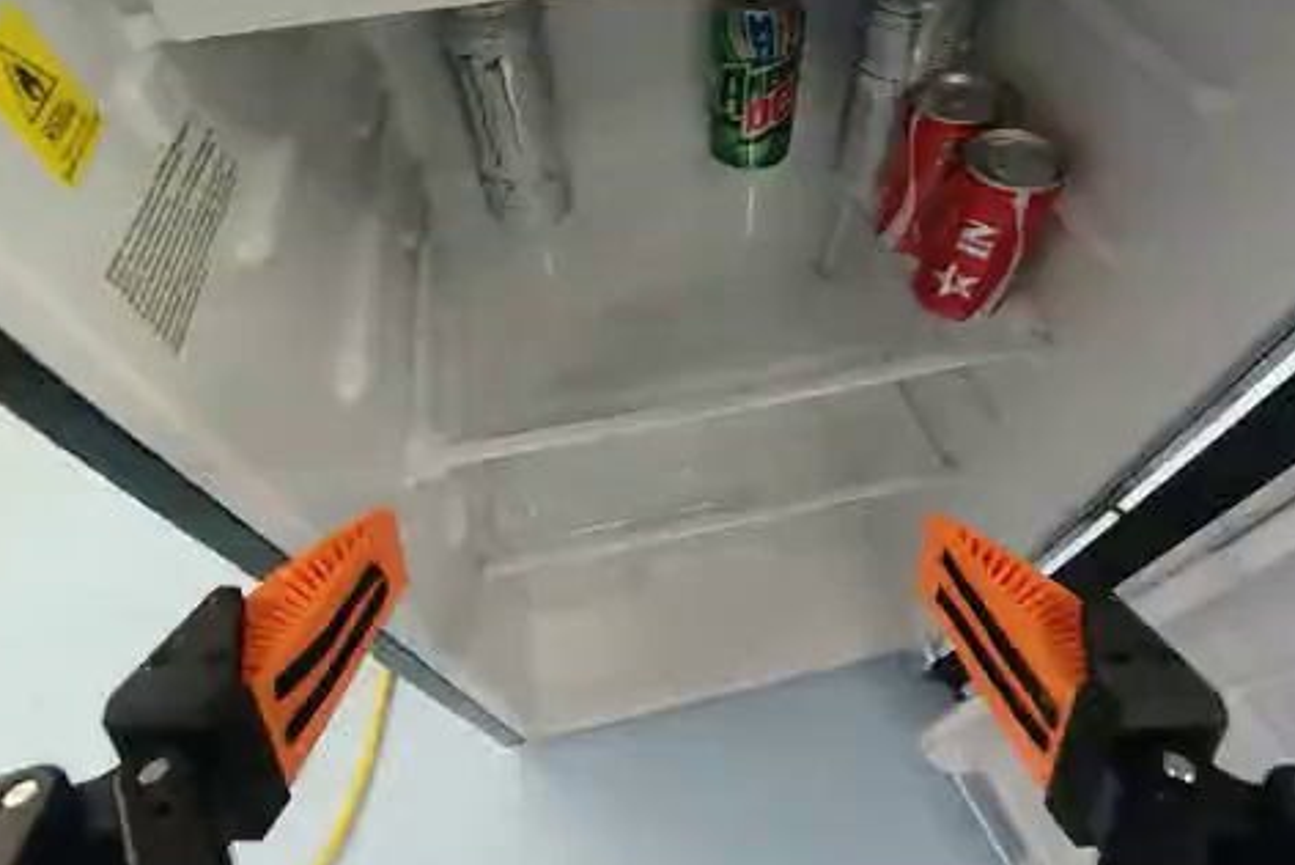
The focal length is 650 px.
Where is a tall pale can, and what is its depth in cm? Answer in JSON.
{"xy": [904, 45], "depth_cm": 39.7}
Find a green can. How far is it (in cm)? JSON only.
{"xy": [755, 70], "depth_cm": 44.9}
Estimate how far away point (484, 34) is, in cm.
37.1
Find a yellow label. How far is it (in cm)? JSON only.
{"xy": [37, 91], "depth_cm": 14.8}
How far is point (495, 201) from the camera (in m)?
0.46
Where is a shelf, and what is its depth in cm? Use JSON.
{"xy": [610, 297], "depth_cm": 62.2}
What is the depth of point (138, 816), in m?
0.10
